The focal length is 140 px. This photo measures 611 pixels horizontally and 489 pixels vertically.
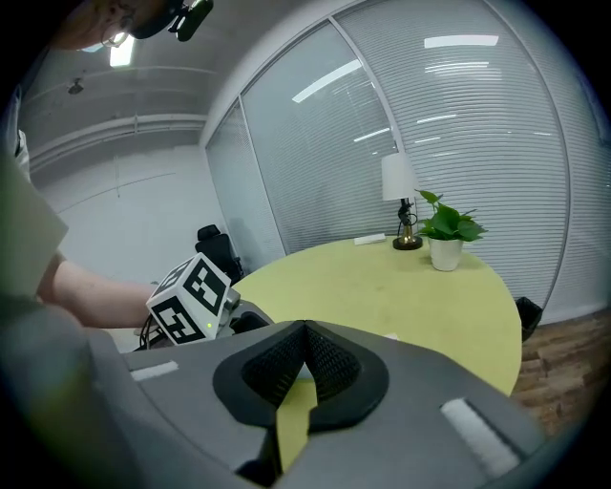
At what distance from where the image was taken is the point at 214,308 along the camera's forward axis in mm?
118

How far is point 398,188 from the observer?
17.75 inches

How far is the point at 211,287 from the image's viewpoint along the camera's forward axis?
0.128 metres

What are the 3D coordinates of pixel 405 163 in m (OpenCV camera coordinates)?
(0.359, -0.299, 0.421)

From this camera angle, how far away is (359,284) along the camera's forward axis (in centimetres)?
39.8

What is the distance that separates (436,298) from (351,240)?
0.631 m

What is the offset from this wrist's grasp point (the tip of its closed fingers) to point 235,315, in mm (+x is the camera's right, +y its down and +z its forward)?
(-96, 48, 80)

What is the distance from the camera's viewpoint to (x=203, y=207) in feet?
5.925

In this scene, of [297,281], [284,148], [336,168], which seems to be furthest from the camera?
[284,148]

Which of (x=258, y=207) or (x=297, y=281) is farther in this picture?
(x=258, y=207)

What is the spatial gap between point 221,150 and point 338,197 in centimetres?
163.4

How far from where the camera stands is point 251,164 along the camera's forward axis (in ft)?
4.028

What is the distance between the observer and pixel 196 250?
5.784ft

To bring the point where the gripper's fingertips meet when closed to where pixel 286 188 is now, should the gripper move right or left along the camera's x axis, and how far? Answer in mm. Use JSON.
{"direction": "left", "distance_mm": 146}

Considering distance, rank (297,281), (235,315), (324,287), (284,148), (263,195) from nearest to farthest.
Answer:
1. (235,315)
2. (324,287)
3. (297,281)
4. (284,148)
5. (263,195)

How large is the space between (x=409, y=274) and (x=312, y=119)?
3.367 ft

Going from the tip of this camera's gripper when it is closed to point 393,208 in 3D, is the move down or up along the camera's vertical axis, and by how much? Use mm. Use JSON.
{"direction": "up", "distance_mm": 261}

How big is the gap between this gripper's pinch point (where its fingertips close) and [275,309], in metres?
0.315

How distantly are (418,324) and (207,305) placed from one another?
1.069 feet

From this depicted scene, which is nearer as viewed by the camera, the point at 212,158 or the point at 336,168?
the point at 336,168

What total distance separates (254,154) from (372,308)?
1448 mm

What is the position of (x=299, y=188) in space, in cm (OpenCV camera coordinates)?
(-5.1, -42.8, 102.8)

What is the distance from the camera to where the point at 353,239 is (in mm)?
856

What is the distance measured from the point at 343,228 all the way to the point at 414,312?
75.1 centimetres

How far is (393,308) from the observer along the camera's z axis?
26.8 centimetres

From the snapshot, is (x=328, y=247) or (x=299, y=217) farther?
(x=299, y=217)

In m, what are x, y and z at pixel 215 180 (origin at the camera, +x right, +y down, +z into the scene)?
(-1.289, -0.927, 1.751)
